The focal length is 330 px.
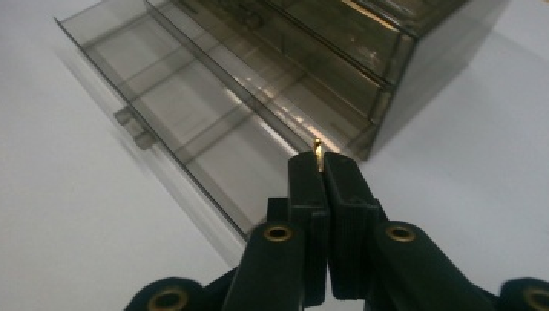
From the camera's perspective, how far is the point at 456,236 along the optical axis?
193mm

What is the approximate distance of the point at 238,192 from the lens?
21.1 centimetres

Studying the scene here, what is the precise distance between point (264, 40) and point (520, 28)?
0.747 ft

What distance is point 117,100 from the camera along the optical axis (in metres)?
0.25

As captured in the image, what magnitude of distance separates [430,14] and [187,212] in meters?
0.17

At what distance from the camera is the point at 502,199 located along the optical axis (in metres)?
0.20

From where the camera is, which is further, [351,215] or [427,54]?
[427,54]

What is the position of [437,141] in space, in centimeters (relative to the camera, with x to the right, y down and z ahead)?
(11.2, -0.9, 22.6)

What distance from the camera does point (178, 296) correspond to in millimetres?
57

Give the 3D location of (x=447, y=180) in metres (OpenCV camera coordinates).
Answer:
(0.111, 0.016, 0.211)

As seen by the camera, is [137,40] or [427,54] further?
[137,40]

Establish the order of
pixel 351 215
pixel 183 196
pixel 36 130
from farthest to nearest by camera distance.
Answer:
1. pixel 36 130
2. pixel 183 196
3. pixel 351 215

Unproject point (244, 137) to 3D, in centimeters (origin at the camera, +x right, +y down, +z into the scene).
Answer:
(-2.0, -1.3, 23.1)

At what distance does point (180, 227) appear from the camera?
0.658 ft

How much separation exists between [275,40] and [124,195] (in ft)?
0.45

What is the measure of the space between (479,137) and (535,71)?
8.9 centimetres

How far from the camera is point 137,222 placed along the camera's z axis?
20.3 centimetres

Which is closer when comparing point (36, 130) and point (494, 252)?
point (494, 252)

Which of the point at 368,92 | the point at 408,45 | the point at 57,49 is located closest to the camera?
the point at 408,45

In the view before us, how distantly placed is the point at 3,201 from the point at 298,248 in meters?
0.23

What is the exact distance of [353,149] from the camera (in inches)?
8.54

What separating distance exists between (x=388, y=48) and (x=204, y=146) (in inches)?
5.29

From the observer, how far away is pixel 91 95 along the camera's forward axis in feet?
0.83
